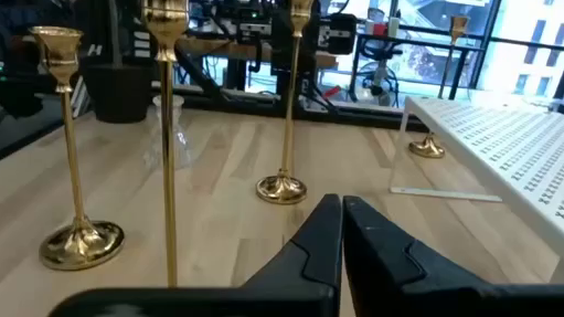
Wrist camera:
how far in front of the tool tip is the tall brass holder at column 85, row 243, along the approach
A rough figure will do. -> About 7 in along the axis.
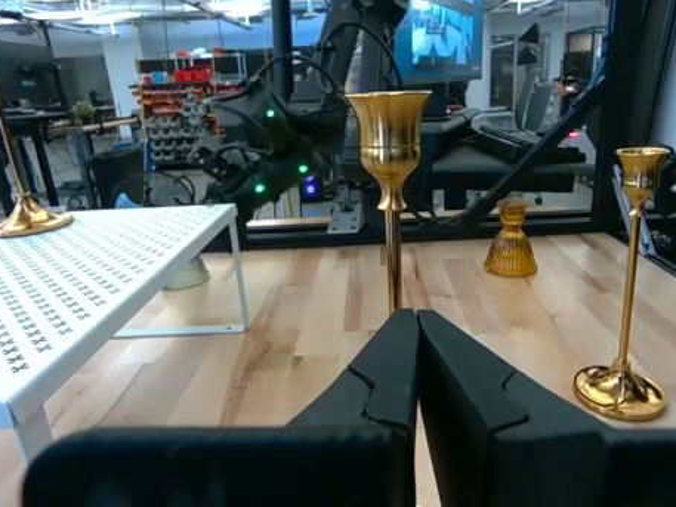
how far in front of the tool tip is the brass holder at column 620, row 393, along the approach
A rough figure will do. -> About 8 in along the axis.
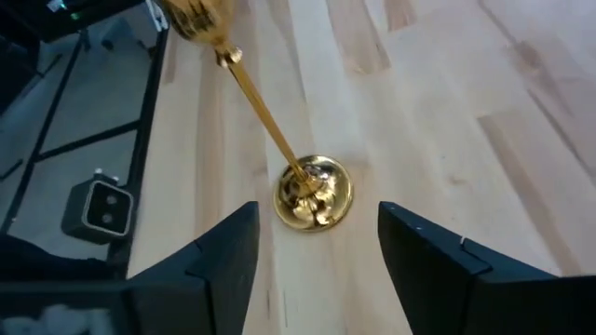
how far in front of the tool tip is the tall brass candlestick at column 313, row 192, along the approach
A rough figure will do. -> About 5 in along the axis.
